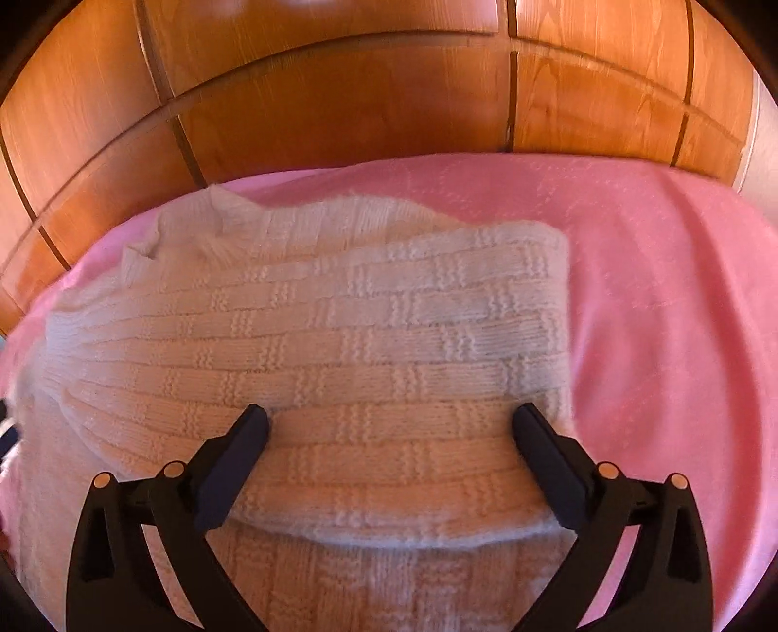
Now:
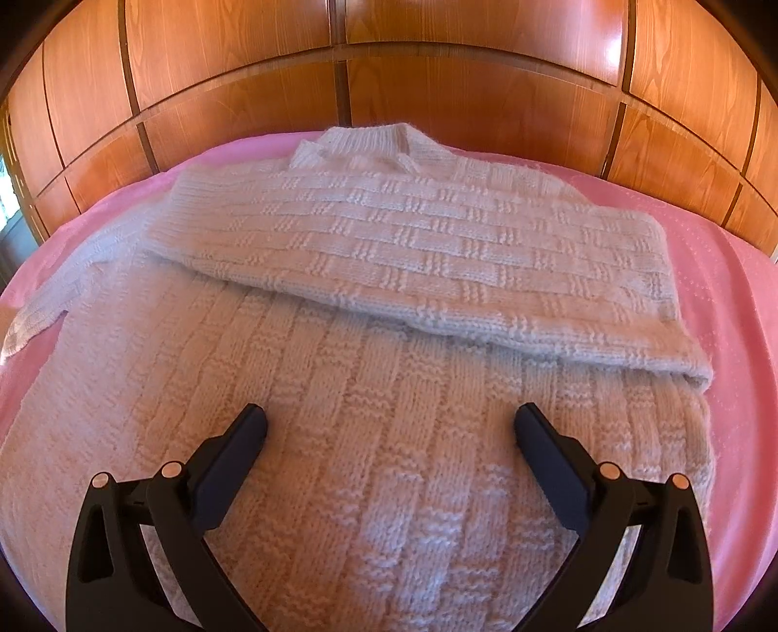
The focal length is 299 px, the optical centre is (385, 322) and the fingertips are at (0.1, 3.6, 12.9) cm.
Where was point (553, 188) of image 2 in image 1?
[376, 218]
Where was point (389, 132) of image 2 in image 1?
[207, 200]
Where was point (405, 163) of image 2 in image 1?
[205, 246]
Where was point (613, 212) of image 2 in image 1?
[459, 240]
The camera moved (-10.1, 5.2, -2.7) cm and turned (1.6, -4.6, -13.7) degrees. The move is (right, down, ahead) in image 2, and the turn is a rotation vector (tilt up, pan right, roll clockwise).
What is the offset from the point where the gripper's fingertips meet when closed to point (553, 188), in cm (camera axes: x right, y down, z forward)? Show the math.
In image 1: (376, 218)
Lens distortion: too large to triangulate
Depth ≈ 17.7 cm
Right of the camera ≈ 12.3 cm
Down from the camera ≈ -9.8 cm
From the fingertips = (right, down, depth) - fingertips = (12.3, -9.8, 17.7) - (0.1, 3.6, 12.9) = (12.2, -13.4, 4.8) cm
Between the fingers? no
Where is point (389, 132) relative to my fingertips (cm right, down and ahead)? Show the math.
In image 1: (207, 200)
Lens distortion: too large to triangulate
Depth ≈ 21.8 cm
Right of the camera ≈ 0.3 cm
Down from the camera ≈ -16.1 cm
From the fingertips = (right, down, depth) - fingertips = (0.3, -16.1, 21.8) - (0.1, 3.6, 12.9) = (0.2, -19.7, 8.9) cm
Between the fingers? no
